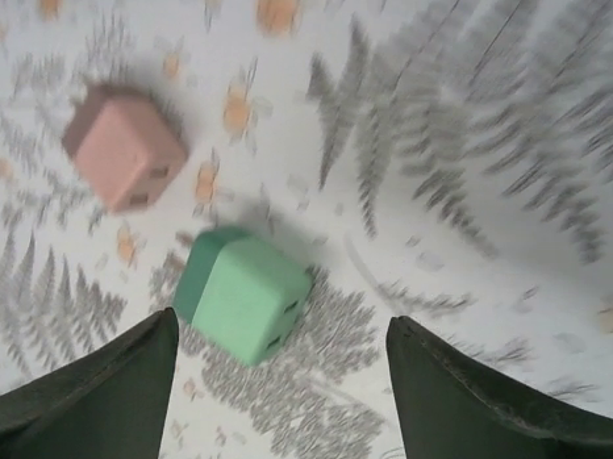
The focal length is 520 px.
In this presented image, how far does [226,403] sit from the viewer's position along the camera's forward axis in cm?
24.0

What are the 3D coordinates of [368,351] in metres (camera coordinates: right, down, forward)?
(0.024, 0.048, 0.202)

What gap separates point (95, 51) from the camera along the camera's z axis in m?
0.255

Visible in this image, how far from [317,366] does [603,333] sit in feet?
0.344

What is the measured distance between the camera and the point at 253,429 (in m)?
0.235

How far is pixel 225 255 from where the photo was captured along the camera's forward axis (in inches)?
7.76

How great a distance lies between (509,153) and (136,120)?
147mm

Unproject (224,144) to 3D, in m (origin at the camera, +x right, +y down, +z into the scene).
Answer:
(-0.035, -0.037, 0.224)

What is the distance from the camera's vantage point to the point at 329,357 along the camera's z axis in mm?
211

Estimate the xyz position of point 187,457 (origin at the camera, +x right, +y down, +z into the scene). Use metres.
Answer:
(-0.062, 0.118, 0.258)

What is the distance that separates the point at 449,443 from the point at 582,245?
98 millimetres

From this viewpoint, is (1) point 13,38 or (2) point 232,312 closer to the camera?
(2) point 232,312

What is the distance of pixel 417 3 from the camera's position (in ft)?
0.587

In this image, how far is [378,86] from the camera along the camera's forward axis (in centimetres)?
18.9

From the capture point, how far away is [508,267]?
0.174m

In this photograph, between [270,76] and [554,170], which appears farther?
[270,76]

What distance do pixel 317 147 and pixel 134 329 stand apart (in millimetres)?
106

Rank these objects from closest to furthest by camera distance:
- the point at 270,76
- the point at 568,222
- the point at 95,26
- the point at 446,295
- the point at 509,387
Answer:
the point at 509,387 < the point at 568,222 < the point at 446,295 < the point at 270,76 < the point at 95,26

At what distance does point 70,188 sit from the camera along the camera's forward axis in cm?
27.7

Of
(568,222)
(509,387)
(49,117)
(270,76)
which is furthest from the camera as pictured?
(49,117)

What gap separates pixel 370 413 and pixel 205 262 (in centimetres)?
8.9

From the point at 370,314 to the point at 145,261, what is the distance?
12.0 cm

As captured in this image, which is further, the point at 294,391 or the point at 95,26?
the point at 95,26
